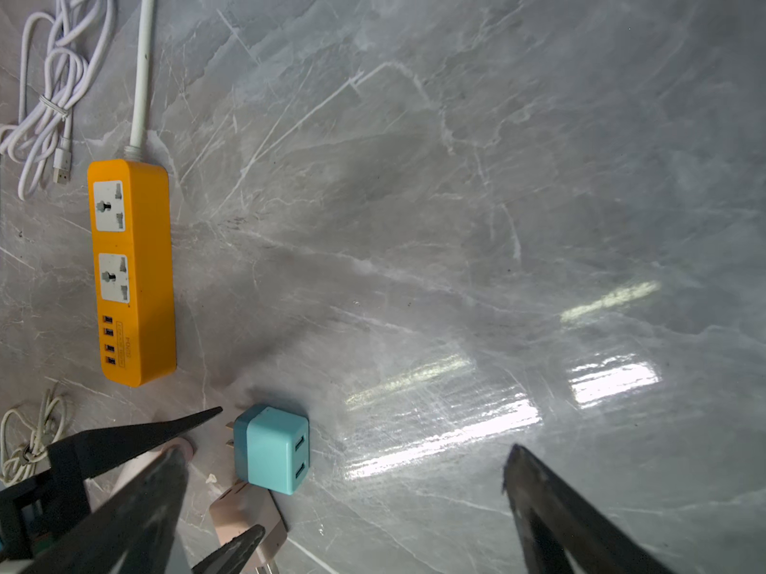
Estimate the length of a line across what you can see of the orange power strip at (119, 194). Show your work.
True span ~ 5.8 cm
Opposite edges: (89, 196), (168, 191)
Span in the image = sqrt((168 - 89)**2 + (196 - 191)**2) = 79 px
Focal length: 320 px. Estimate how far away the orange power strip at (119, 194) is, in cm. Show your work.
Depth = focal length * true span / span in the image = 320 * 5.8 / 79 = 23.5 cm
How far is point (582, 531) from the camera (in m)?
0.07
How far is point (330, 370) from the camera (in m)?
0.21
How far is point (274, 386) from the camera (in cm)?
23.1
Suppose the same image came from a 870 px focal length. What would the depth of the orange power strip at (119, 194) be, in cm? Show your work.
Depth = focal length * true span / span in the image = 870 * 5.8 / 79 = 63.9 cm
